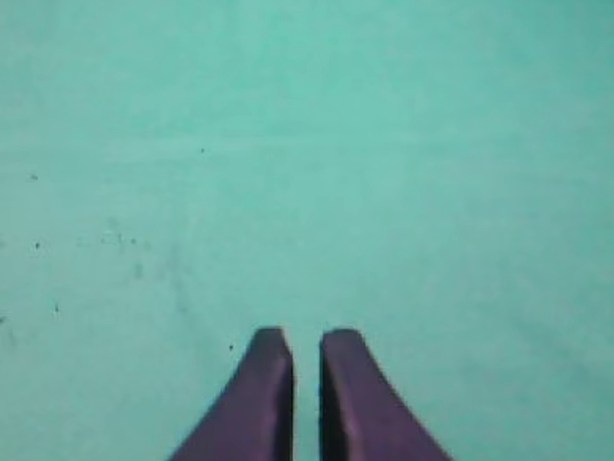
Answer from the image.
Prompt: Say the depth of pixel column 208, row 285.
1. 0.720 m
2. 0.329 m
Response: 2

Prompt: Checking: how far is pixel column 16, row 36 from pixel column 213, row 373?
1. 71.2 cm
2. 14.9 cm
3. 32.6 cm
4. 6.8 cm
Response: 3

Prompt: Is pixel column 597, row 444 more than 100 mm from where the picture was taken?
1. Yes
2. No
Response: 1

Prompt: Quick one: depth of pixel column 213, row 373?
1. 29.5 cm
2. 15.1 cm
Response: 1

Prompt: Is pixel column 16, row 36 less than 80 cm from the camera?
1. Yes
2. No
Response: 1

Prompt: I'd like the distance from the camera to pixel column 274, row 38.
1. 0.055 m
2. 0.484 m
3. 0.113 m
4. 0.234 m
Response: 2

